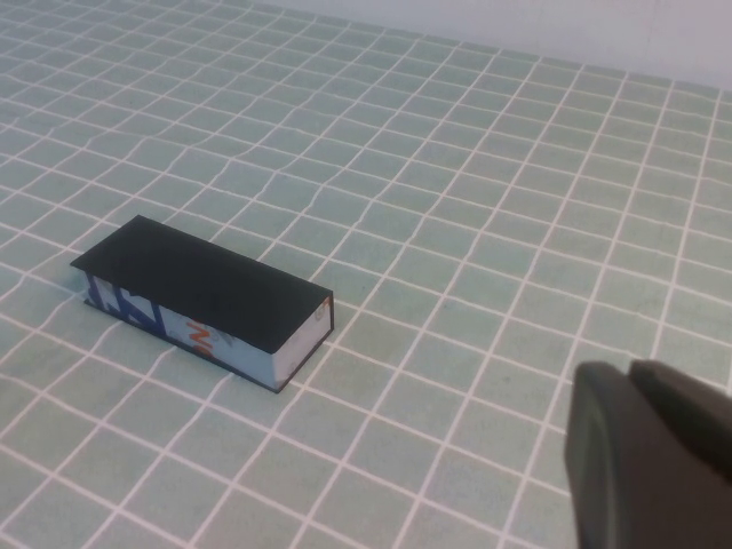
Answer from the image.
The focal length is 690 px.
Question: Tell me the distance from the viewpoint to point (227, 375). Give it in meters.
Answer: 0.466 meters

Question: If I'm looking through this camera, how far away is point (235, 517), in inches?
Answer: 15.3 inches

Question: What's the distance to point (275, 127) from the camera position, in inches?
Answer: 28.3 inches

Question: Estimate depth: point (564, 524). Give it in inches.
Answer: 15.2 inches

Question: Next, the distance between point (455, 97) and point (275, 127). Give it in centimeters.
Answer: 20.2 centimeters

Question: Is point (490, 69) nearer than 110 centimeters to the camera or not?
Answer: yes

